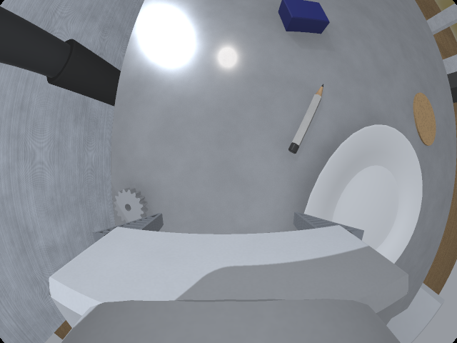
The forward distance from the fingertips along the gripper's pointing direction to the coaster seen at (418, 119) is 5 cm.
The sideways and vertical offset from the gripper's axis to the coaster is 34 cm right and 12 cm up.
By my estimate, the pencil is 17 cm from the camera.
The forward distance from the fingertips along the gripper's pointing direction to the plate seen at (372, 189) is 6 cm.
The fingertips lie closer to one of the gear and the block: the gear.
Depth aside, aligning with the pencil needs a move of 8 cm right and 8 cm up.
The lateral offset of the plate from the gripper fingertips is 20 cm right.
